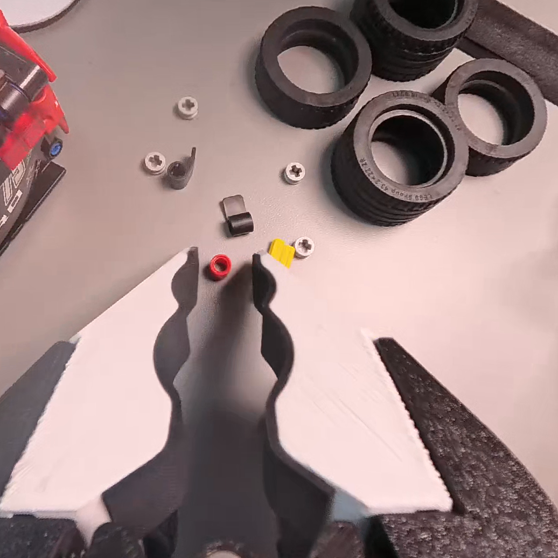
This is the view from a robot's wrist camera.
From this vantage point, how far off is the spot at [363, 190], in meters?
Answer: It's about 0.156 meters away.
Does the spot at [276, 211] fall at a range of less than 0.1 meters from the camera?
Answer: no
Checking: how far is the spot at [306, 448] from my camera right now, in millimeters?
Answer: Looks like 72 millimeters.
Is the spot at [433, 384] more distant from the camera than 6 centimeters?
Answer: yes
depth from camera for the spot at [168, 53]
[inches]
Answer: It's 6.7 inches away.
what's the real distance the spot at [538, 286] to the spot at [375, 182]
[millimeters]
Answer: The distance is about 83 millimeters.
